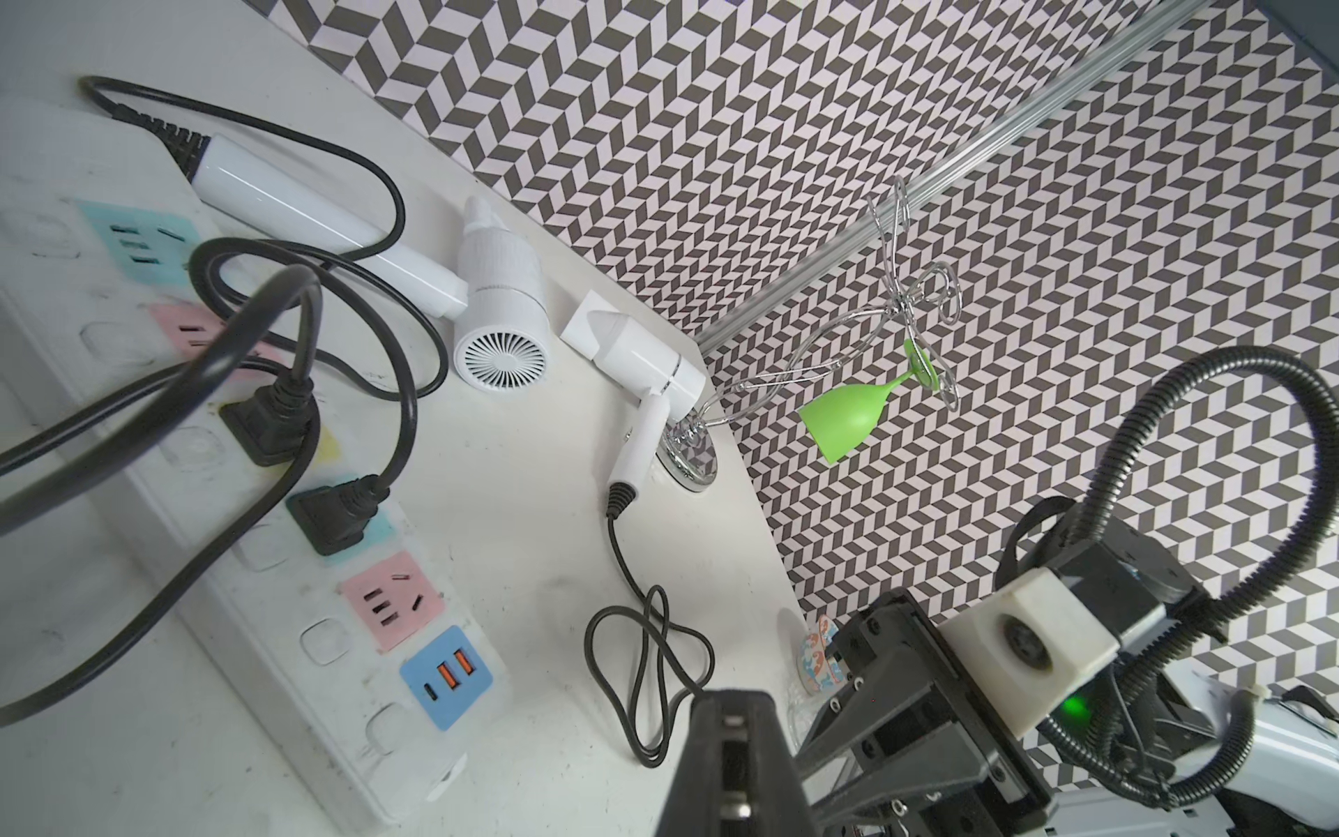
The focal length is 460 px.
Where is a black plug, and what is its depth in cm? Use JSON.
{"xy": [332, 513], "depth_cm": 20.3}
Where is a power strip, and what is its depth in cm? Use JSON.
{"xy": [346, 640], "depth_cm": 19.8}
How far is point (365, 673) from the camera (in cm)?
20.0
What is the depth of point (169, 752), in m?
0.165
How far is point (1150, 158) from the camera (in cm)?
70.1
